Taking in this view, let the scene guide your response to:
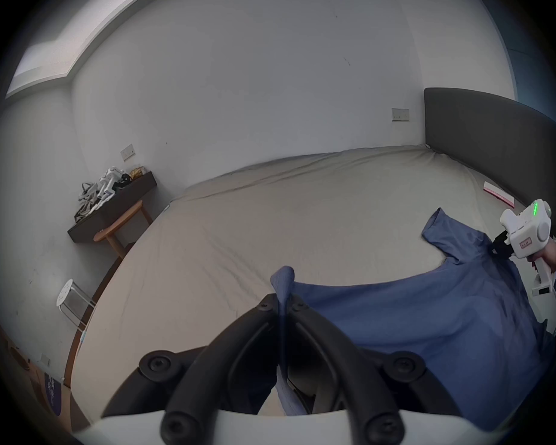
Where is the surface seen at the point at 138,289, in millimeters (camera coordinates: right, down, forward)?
(-465, 222, 416)

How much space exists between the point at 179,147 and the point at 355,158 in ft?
3.975

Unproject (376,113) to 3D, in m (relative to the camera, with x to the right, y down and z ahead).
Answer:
(0.690, -0.774, 0.916)

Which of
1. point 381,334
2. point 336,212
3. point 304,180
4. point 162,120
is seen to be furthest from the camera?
point 162,120

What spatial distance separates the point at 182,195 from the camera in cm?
108.9

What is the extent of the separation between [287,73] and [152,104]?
98.8cm

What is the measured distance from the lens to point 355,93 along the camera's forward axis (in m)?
0.850

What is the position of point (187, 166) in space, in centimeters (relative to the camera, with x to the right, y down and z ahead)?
(-68.8, -42.4, 114.1)

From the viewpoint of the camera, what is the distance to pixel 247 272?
0.405 m

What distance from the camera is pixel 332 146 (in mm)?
1077

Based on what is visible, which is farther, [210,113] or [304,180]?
[210,113]

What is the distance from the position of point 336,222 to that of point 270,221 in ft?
0.708

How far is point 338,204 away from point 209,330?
1.712 feet

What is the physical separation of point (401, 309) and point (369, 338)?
7.8cm

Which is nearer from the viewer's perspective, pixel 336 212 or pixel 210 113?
pixel 336 212

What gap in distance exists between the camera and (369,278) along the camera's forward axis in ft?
1.022

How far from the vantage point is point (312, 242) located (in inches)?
17.37

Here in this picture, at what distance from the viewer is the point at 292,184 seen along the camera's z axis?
0.774 metres

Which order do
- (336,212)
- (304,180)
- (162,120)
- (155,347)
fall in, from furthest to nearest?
(162,120)
(304,180)
(336,212)
(155,347)

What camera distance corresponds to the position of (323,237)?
1.466 ft

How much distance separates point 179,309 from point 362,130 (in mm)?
1366

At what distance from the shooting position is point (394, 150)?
0.932 metres

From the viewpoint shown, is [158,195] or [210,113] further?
[158,195]
